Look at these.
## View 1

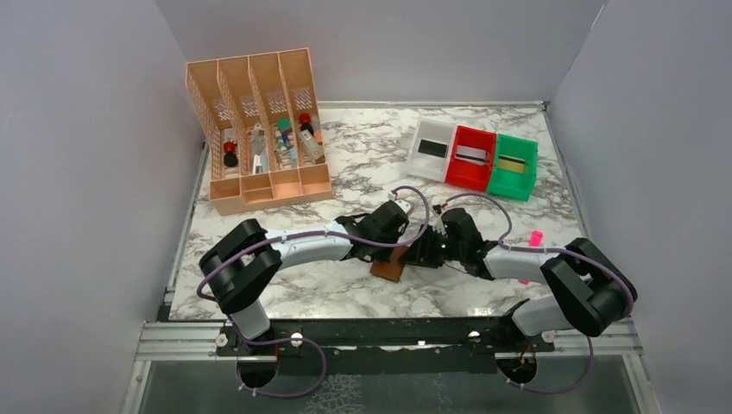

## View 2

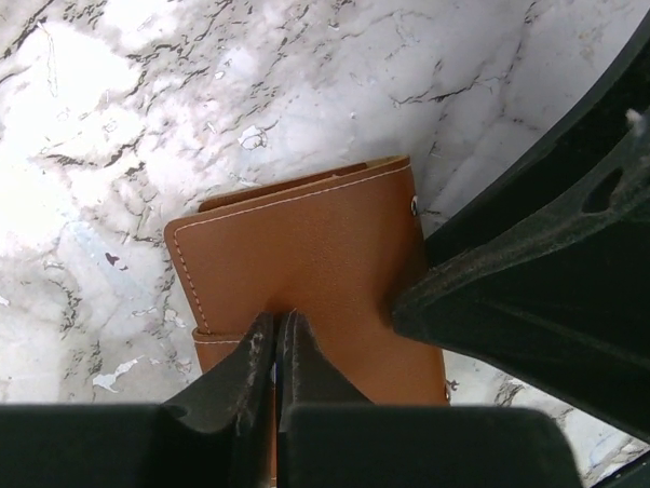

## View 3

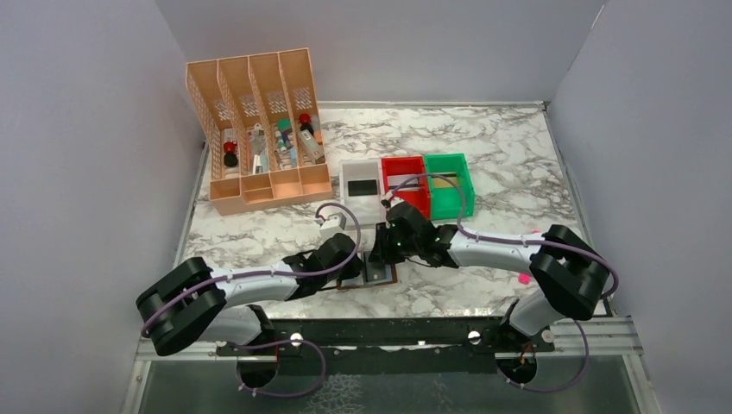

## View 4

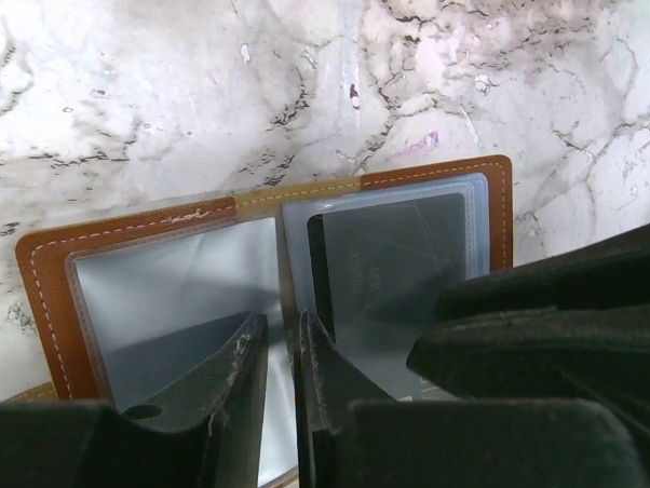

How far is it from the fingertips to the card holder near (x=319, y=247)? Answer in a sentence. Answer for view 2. I'd put it at 27 millimetres.
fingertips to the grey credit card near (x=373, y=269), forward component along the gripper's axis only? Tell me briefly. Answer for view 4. 18 millimetres.
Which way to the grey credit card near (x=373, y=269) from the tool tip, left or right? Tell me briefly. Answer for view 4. Should be right.
